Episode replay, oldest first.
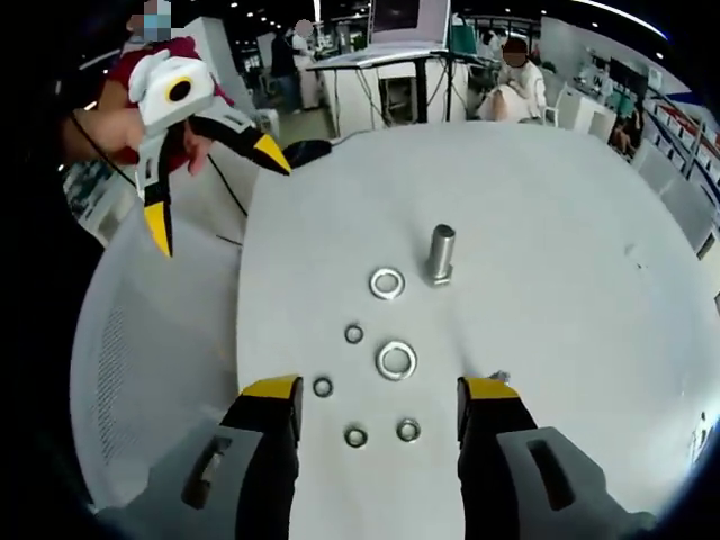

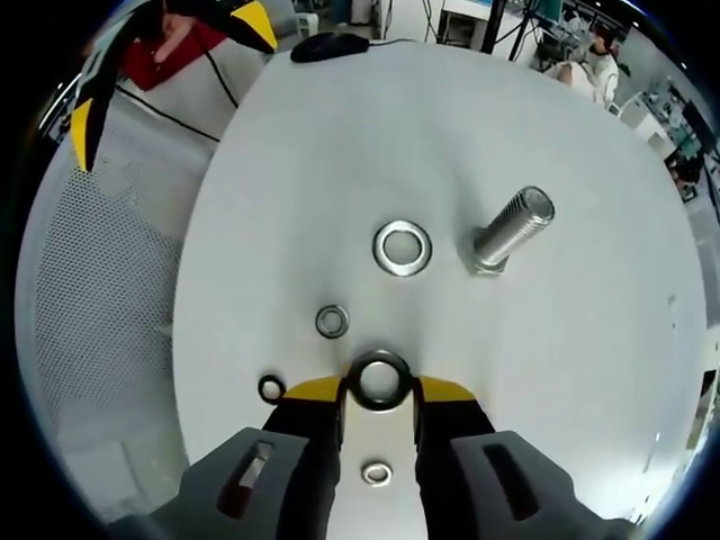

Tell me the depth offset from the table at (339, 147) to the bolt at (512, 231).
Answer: -75 mm
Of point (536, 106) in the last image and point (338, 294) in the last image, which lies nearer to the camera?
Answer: Point (338, 294) in the last image
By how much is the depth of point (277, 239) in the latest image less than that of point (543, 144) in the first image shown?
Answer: 246 mm
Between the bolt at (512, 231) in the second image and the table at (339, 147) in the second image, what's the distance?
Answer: 140 mm
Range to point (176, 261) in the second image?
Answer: 157 mm
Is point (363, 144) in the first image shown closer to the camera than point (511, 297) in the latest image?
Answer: No
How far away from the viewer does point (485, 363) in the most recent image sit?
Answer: 123 mm
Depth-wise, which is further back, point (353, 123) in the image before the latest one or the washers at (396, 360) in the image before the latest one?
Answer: Point (353, 123) in the image before the latest one
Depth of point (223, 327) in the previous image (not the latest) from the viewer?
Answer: 233 mm
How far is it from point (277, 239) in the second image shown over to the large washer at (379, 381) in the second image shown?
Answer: 109 mm
